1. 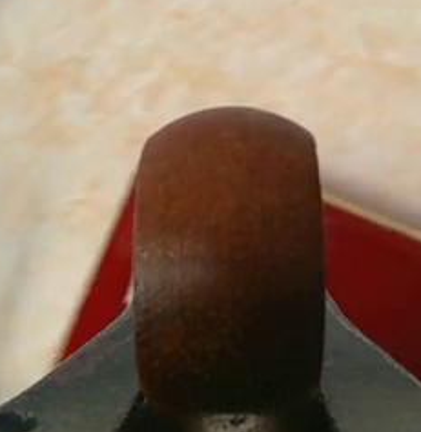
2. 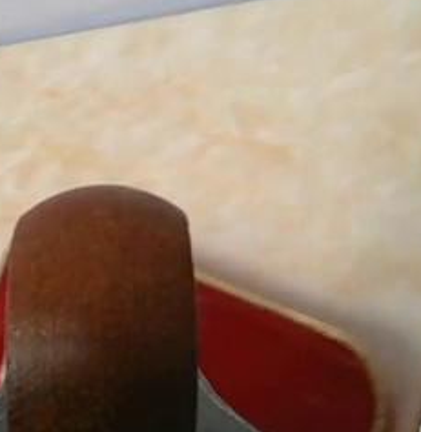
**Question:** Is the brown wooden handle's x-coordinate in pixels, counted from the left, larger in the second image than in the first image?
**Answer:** no

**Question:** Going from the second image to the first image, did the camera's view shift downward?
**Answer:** yes

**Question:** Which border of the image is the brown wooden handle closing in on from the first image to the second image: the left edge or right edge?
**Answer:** left edge

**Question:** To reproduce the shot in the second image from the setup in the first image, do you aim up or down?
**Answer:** up

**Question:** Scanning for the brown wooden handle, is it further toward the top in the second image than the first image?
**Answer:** no

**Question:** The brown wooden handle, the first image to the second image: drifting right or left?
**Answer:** left

